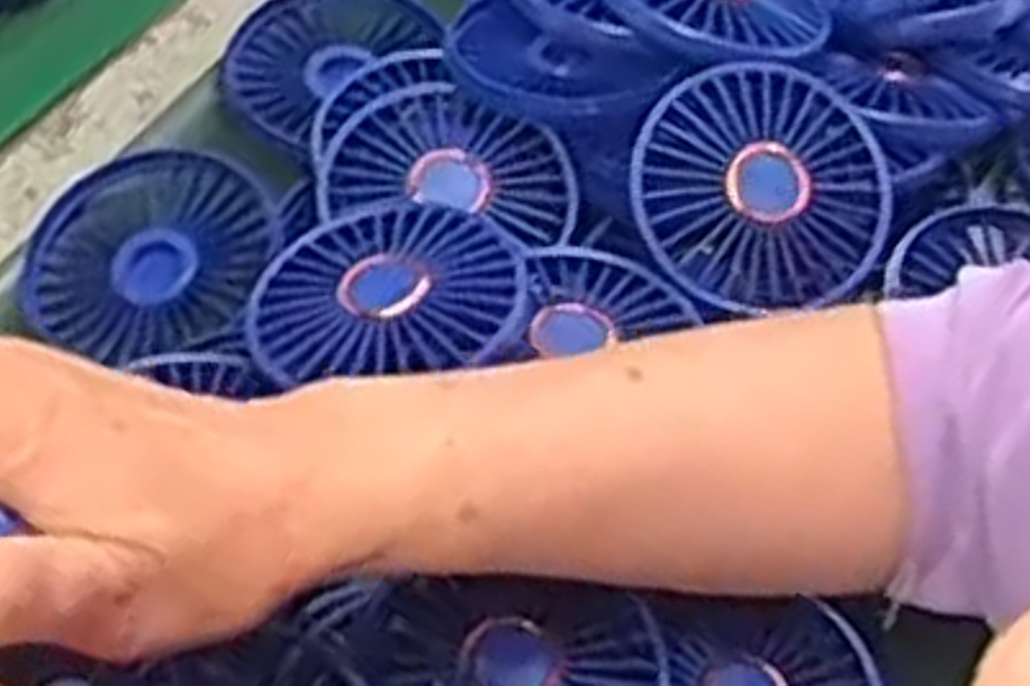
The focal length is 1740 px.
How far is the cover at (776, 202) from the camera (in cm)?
59.5
